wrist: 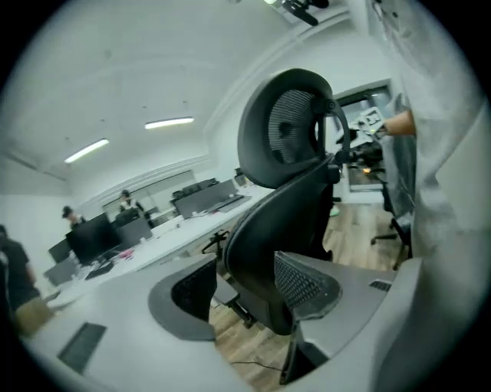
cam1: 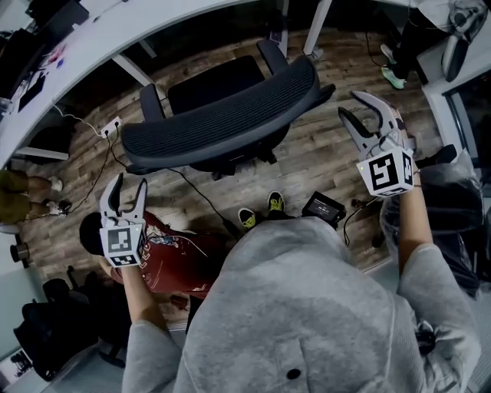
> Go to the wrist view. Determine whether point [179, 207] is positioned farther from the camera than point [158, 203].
Nope.
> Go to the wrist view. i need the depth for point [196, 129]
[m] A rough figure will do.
4.0
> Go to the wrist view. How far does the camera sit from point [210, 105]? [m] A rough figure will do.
3.1
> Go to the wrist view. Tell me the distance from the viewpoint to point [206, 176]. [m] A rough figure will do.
4.7
